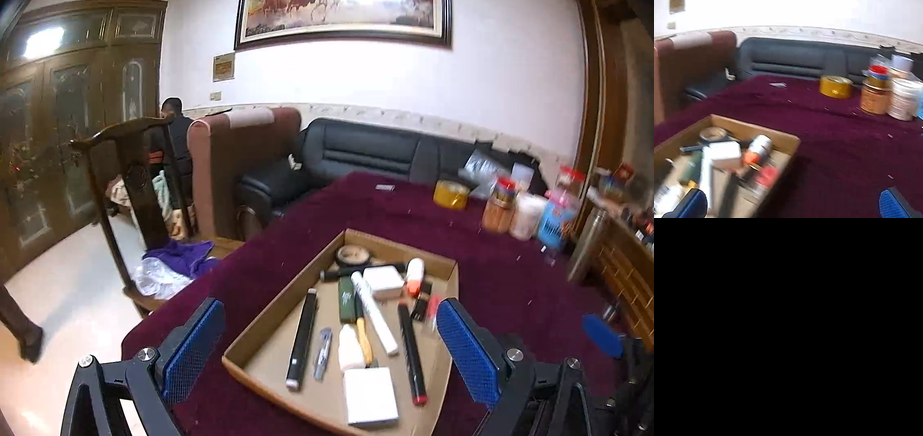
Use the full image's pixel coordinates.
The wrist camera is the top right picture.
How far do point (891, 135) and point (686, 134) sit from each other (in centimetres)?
43.7

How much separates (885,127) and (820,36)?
54.89 inches

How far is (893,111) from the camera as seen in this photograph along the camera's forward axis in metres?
0.521

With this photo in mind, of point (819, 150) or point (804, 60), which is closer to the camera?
point (819, 150)

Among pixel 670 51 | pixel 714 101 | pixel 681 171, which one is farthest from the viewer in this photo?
pixel 670 51

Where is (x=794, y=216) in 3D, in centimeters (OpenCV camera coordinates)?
(0.7, 13.3, 23.1)

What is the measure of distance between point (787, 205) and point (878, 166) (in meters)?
0.182

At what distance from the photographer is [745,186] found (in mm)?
268

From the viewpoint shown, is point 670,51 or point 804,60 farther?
point 804,60

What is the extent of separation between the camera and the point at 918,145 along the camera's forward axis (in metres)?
0.392

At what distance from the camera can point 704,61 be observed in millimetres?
1526

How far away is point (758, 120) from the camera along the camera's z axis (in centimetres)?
47.2

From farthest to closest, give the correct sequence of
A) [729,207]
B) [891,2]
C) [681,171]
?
[891,2] > [681,171] > [729,207]

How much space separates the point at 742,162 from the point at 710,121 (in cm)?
14.1

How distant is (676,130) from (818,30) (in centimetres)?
154.4

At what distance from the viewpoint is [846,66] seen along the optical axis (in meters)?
1.467

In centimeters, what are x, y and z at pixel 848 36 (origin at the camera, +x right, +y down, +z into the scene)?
(49.5, -62.0, 160.9)

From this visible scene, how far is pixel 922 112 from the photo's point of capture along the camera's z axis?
0.471 metres

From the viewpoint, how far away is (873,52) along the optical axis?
145.3 cm

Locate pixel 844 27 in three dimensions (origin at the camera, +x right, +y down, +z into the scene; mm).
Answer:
(458, -696, 1597)

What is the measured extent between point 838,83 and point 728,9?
1.700 meters

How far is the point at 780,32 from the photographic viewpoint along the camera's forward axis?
1783 millimetres

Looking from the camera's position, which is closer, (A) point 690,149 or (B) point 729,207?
(B) point 729,207
